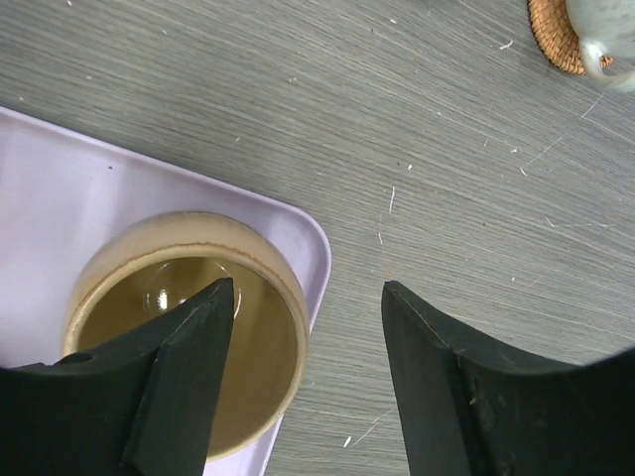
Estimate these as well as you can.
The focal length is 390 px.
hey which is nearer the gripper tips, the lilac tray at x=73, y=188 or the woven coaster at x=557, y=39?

The lilac tray

